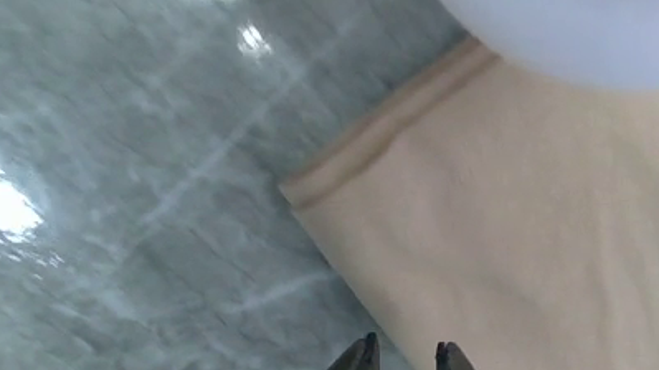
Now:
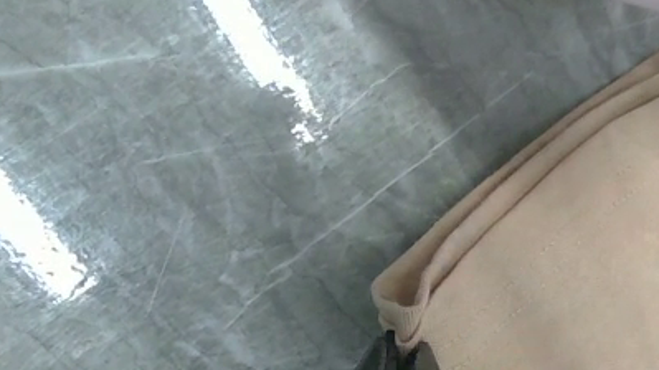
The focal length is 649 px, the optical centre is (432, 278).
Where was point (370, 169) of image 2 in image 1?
[224, 111]
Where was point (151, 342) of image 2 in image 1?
[25, 308]
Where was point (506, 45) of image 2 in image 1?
out of view
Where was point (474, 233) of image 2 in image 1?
[342, 166]
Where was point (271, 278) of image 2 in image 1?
[139, 231]
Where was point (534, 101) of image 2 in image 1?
[389, 22]
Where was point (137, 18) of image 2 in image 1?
out of view
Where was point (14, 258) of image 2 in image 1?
out of view
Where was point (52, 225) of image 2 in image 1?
out of view
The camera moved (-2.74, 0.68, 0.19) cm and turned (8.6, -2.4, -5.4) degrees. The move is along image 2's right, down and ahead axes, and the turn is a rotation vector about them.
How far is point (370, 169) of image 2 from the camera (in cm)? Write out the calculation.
In image 1: (224, 111)
Lens distortion: small
Without the rotation = (224, 111) rotated by (-8.6, 2.4, 5.4) degrees = (270, 196)
Parallax in x = 270 − 370 = -100 px
Pixels from centre = 270 − 432 = -162 px
Depth = (focal length × move right − pixels from centre × move ahead) / parallax = (649 × (-2.74) − (-162) × 0.19) / (-100) = (-1778.26 − (-30.78)) / (-100) = -1747.48 / (-100) = 17.5 cm
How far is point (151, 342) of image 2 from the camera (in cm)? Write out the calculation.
In image 1: (25, 308)
Lens distortion: small
Without the rotation = (25, 308) rotated by (-8.6, 2.4, 5.4) degrees = (51, 368)
Parallax in x = 51 − 151 = -100 px
Pixels from centre = 51 − 432 = -381 px
Depth = (focal length × move right − pixels from centre × move ahead) / parallax = (649 × (-2.74) − (-381) × 0.19) / (-100) = (-1778.26 − (-72.39)) / (-100) = -1705.87 / (-100) = 17.1 cm
